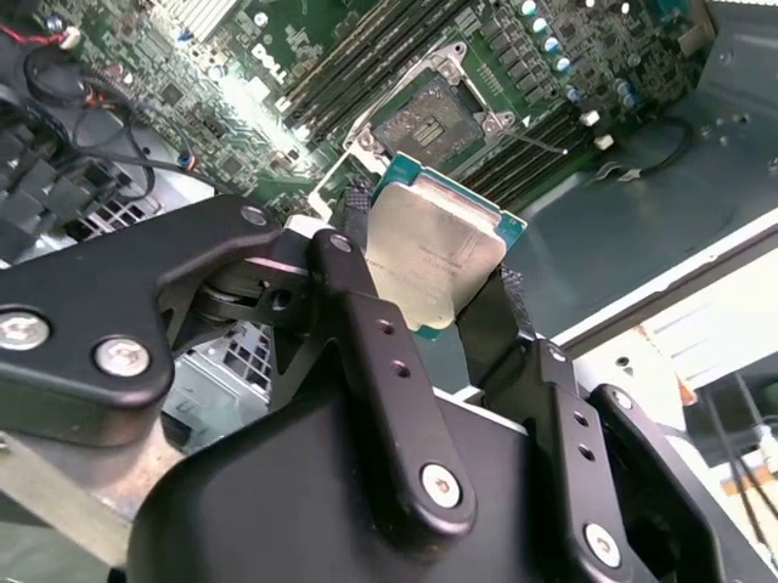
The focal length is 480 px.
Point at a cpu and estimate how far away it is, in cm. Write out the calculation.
Location: (438, 249)
Endpoints: (367, 215), (482, 283)
Size in pixels = sqrt((482 - 367)^2 + (283 - 215)^2) = 134 px
True size ≈ 4.2 cm
Distance = focal length * true size / size in pixels = 480 * 4.2 / 134 = 15.0 cm
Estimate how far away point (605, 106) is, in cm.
31.9
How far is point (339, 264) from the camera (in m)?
0.103
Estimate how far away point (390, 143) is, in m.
0.332
